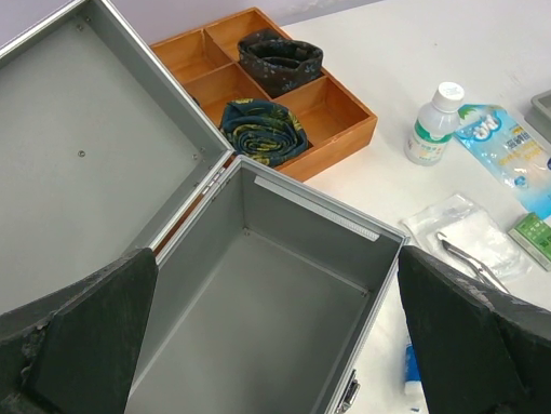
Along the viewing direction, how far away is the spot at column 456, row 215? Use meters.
0.465 meters
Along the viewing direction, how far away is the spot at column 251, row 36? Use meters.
0.513 meters
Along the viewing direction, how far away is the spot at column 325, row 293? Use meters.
0.417 meters
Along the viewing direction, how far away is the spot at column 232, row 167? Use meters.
0.353 meters
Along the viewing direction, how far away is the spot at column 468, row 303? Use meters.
0.093 meters
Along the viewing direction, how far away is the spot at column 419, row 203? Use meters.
0.481 meters
